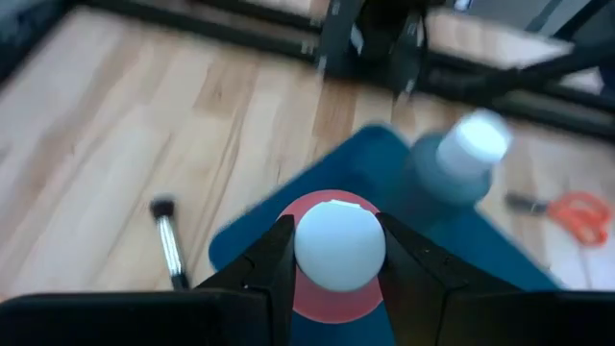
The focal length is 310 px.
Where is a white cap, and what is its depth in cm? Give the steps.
Pixel: (473, 148)
Edges: (454, 125), (493, 164)
Apparent span = √((493 - 454)² + (164 - 125)²) = 55 px
Real span ≈ 2.7 cm
Depth = focal length × real span / apparent span = 310 × 2.7 / 55 = 15.2 cm
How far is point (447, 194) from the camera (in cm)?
16.9
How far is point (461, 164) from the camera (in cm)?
15.9
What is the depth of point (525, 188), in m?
0.354
